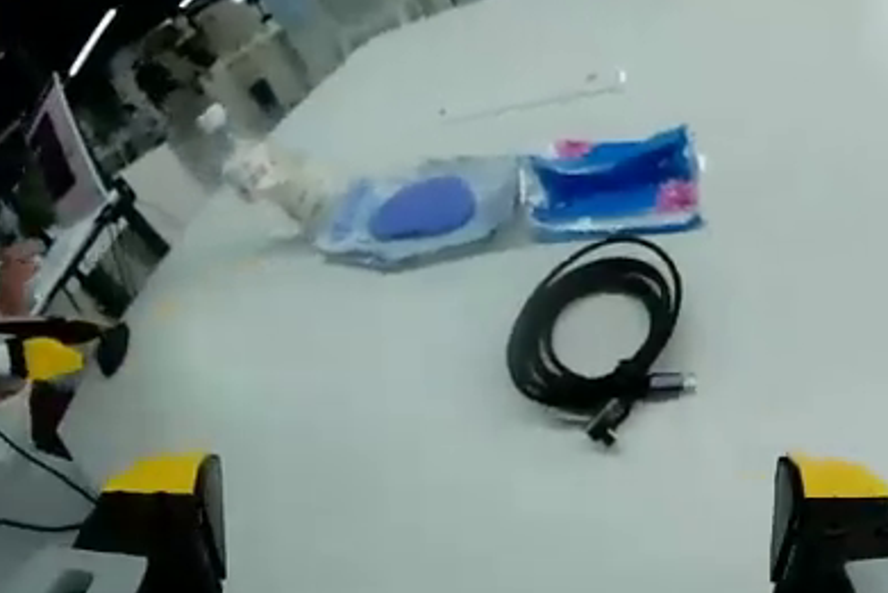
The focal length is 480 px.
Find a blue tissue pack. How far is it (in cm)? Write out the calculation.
Pixel: (609, 187)
Edges: (522, 199), (698, 176)
Apparent size = √((698 - 522)² + (199 - 176)²) = 177 px
True size ≈ 13.5 cm
Distance from the camera = focal length · true size / apparent size = 480 · 13.5 / 177 = 36.6 cm
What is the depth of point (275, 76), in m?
4.12
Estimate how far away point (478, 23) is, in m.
0.87
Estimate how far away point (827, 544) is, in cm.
5.8
